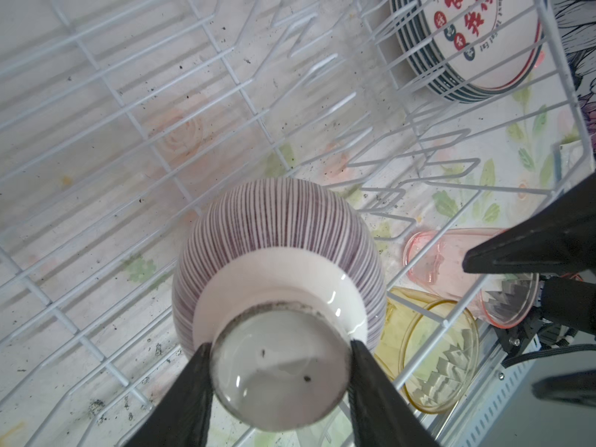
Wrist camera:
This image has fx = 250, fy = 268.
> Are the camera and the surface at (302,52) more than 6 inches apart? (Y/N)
Y
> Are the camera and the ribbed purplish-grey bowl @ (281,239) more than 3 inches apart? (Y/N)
Y
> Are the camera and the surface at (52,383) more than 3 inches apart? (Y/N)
Y
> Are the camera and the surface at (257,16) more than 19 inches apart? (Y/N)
N
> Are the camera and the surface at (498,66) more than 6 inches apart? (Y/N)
Y
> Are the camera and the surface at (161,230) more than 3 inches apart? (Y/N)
Y
